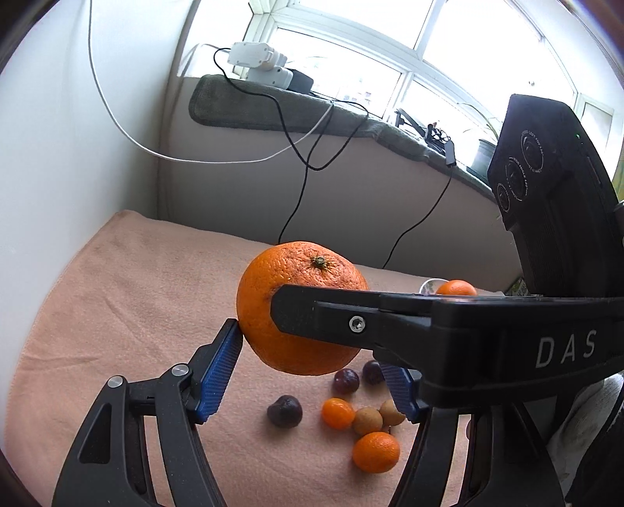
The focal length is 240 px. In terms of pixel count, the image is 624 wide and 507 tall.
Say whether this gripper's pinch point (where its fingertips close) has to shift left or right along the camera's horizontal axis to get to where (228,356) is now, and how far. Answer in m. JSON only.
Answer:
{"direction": "left", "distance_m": 0.034}

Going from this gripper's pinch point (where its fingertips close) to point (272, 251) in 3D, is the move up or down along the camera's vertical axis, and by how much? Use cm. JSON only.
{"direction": "up", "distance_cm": 3.9}

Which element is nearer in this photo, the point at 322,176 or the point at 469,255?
the point at 322,176

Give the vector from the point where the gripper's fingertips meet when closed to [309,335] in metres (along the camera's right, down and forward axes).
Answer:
(0.001, -0.007, -0.046)

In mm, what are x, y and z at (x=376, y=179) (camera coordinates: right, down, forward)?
(126, -146, 410)

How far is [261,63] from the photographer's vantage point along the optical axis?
0.941ft

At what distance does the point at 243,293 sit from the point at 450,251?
594 millimetres

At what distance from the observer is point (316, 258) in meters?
0.116

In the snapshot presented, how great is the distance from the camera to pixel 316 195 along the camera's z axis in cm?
42.1

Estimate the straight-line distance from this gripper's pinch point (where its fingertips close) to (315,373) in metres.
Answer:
0.032

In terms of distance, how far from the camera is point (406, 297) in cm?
6.2

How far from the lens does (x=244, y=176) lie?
15.31 inches

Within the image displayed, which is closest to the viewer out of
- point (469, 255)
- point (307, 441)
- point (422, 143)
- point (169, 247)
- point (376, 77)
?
point (307, 441)

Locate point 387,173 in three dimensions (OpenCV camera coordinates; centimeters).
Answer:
(14.7, -15.8, 40.4)

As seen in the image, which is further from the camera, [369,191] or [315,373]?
[369,191]

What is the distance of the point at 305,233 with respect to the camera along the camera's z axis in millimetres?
468

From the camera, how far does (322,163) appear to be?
0.384 m

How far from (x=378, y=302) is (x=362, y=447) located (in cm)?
14.4

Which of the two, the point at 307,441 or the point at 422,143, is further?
the point at 422,143

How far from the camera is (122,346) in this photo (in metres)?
0.148

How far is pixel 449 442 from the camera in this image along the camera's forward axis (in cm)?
4.2

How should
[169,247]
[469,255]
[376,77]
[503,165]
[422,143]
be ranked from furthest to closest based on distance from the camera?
[376,77], [469,255], [422,143], [169,247], [503,165]

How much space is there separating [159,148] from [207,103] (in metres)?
0.124

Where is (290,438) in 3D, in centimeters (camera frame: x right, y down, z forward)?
(-1.3, 13.9, 14.8)

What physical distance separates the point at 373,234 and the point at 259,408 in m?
0.407

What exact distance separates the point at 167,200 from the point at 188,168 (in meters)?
0.085

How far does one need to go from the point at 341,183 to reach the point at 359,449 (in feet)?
1.281
